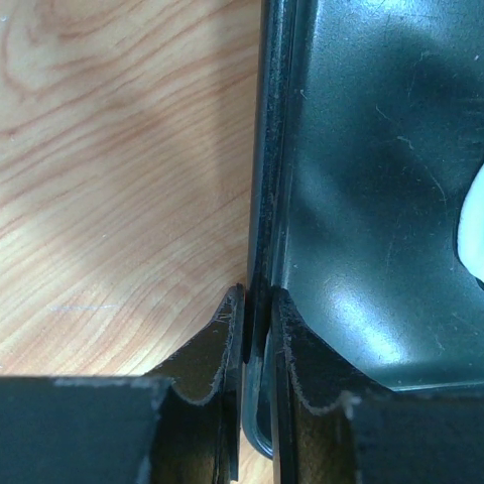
(1) The gripper must shift which way to line up with the black tray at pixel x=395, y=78, left or right? Tell me briefly.
Solution: Right, as far as I can tell.
